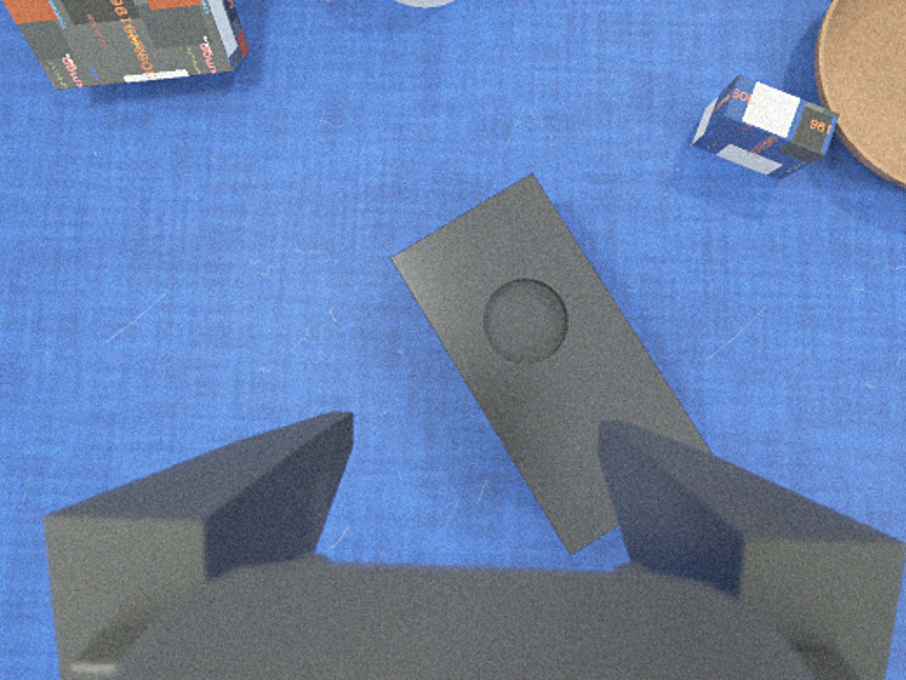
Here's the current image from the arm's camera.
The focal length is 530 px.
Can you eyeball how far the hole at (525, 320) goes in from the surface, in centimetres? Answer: 0.8
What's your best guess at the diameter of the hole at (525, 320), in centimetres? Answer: 3.6
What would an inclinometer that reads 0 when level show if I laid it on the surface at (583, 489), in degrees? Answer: 0
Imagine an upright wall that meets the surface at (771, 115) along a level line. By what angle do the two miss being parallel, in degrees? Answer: 90
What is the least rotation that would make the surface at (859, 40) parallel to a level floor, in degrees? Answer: 0
